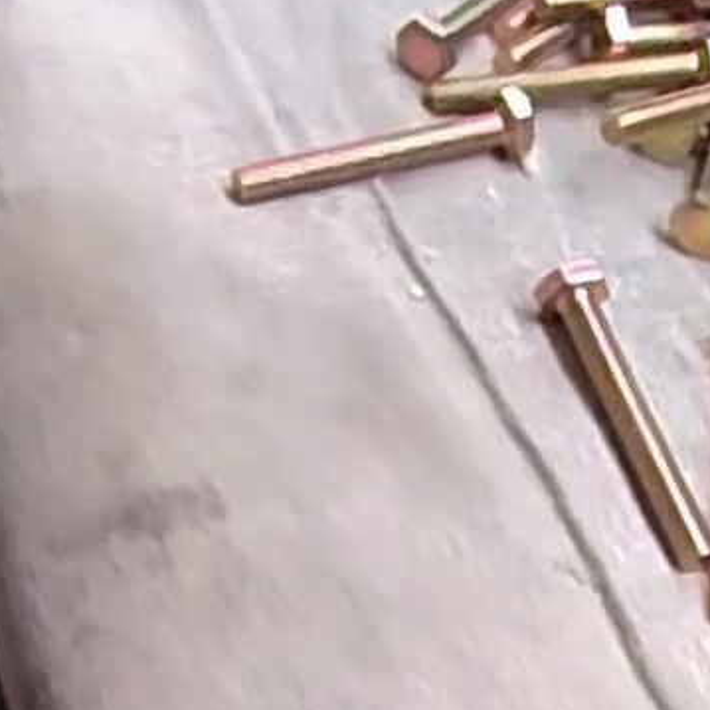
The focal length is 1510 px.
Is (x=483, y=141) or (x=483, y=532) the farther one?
(x=483, y=141)

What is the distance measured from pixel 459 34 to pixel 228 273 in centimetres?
8.9

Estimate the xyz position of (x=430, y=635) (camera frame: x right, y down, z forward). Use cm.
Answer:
(1.2, 4.6, 24.6)

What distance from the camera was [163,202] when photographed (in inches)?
12.08

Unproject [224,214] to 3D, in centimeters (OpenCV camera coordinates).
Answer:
(-2.6, -2.8, 30.8)

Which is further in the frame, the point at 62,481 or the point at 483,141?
the point at 483,141

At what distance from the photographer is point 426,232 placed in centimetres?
31.2

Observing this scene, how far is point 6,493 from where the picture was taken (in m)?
0.275

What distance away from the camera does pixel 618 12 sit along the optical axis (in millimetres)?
342

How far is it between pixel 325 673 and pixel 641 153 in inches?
5.78

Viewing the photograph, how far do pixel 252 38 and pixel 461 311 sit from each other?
0.092 m

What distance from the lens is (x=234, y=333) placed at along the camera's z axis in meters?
0.284

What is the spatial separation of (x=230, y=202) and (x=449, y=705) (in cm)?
12.1

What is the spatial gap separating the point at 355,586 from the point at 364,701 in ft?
0.069

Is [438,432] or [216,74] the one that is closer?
[438,432]

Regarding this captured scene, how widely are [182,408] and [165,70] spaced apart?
9.6 centimetres

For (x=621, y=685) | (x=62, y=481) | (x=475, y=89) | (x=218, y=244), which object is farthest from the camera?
(x=475, y=89)

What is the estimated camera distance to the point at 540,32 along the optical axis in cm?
35.0

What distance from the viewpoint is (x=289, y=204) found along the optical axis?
1.023 feet

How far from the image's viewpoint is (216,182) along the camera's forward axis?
314mm

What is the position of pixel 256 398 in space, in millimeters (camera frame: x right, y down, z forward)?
(-18, 8, 277)

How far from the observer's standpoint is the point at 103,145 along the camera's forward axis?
0.315 m

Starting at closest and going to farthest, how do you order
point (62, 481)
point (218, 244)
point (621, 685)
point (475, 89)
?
point (621, 685) → point (62, 481) → point (218, 244) → point (475, 89)
